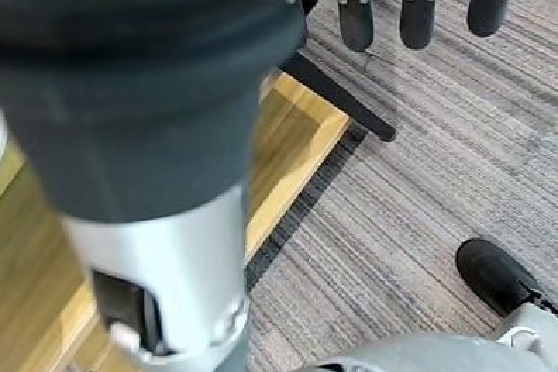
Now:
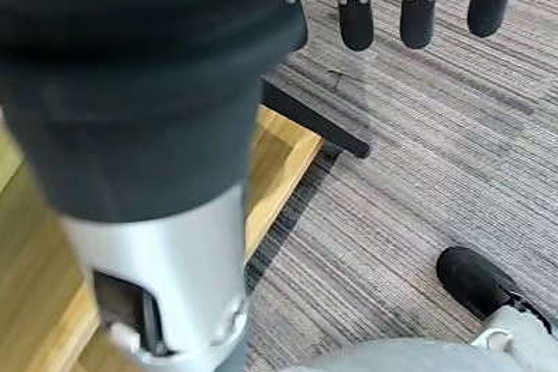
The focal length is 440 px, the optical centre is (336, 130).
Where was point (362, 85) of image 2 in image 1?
[393, 67]
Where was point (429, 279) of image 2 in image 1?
[447, 268]
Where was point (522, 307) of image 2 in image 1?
[541, 305]
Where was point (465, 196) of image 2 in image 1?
[490, 188]
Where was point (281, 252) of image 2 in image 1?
[300, 228]
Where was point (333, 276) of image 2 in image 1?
[350, 258]
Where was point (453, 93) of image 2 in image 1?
[485, 84]
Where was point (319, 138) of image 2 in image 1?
[347, 118]
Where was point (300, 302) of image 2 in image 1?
[316, 280]
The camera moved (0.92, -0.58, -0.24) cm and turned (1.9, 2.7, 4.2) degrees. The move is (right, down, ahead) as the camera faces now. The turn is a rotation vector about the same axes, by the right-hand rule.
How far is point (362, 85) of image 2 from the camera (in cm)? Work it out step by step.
Match in image 1: (393, 67)
Lens distortion: small
Corrected for the turn = (393, 67) rotated by (-1.9, -2.7, -4.2) degrees = (368, 79)
Shift in x = 368 − 362 = 6 px, too small to triangulate
Depth ≈ 71.9 cm
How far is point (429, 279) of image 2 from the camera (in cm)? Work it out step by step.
Match in image 1: (447, 268)
Lens distortion: small
Corrected for the turn = (447, 268) rotated by (-1.9, -2.7, -4.2) degrees = (437, 275)
Shift in x = 437 − 429 = 8 px, too small to triangulate
Depth ≈ 60.6 cm
